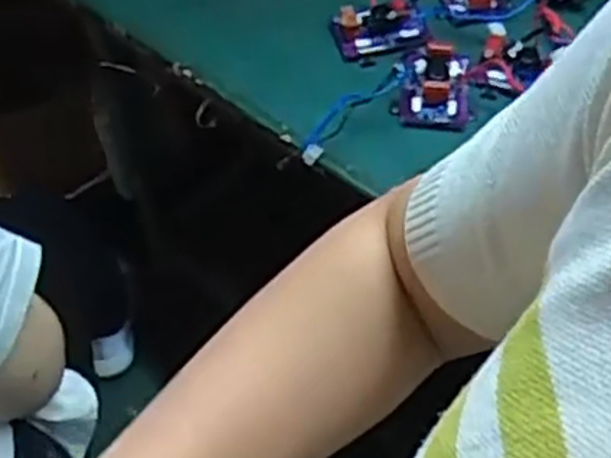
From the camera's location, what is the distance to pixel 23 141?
1.423 metres

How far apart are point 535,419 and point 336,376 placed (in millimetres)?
170

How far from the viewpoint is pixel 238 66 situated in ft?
3.427

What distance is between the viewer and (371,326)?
0.426 m

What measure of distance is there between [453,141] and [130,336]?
2.522ft

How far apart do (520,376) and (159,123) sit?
0.943 meters

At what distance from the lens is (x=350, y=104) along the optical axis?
0.872 meters

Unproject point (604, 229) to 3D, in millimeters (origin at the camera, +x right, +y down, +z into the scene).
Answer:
(85, 0, 263)

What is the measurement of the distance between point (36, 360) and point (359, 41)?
46.2cm

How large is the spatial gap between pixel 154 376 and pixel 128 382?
0.044m

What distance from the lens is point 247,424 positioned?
404mm

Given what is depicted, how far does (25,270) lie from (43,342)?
0.073 metres

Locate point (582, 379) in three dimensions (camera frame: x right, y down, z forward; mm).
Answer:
(75, 41, 251)

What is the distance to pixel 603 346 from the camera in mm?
250

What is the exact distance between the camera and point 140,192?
4.304ft

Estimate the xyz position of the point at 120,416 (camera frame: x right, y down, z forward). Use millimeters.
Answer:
(-304, 308, 1517)

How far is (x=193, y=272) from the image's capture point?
1.432 meters

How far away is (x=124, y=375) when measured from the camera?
1.518 m
